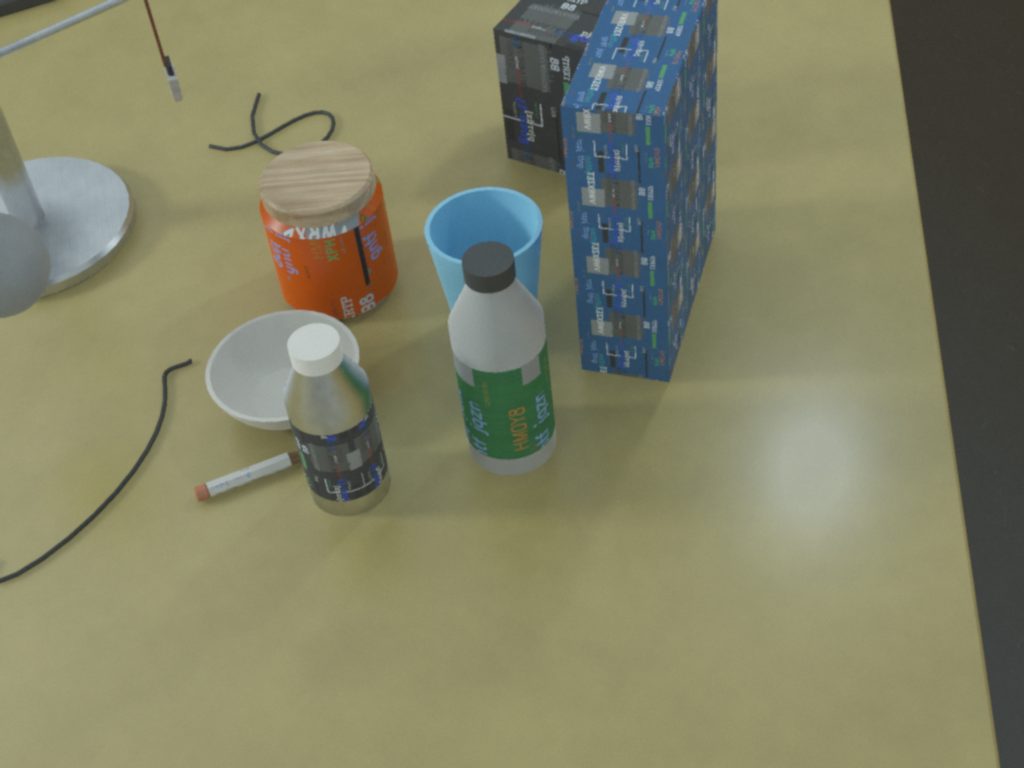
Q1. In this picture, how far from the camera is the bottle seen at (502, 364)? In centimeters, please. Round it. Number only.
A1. 88

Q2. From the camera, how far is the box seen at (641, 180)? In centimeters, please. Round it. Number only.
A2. 88

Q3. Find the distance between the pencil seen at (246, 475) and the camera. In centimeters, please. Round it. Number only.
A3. 96

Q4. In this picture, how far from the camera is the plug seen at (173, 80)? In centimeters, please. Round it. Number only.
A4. 110

